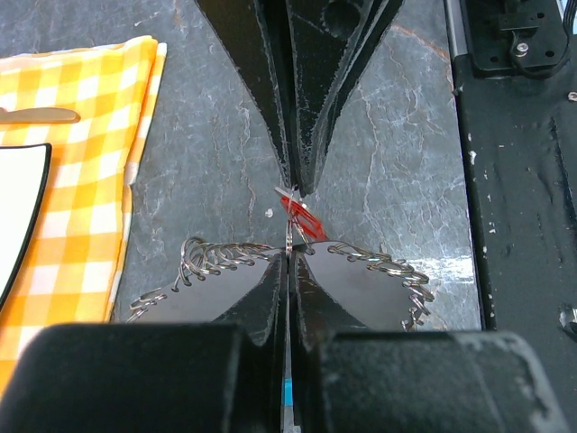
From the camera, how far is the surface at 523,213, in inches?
9.7 inches
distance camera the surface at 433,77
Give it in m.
0.298 meters
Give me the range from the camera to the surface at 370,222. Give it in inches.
10.5 inches
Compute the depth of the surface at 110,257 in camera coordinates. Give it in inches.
11.4 inches
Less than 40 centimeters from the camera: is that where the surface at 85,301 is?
Yep
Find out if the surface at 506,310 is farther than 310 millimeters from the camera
Nope
